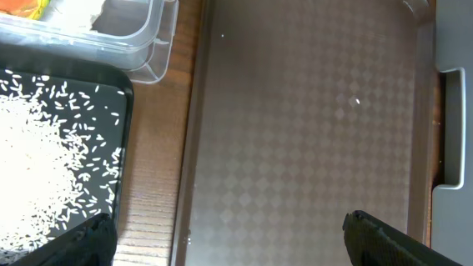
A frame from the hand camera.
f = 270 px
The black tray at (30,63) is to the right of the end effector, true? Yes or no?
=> No
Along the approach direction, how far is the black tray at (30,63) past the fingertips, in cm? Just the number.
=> 16.7
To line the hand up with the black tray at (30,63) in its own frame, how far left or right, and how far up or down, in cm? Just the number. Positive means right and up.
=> (-17.4, 2.1)
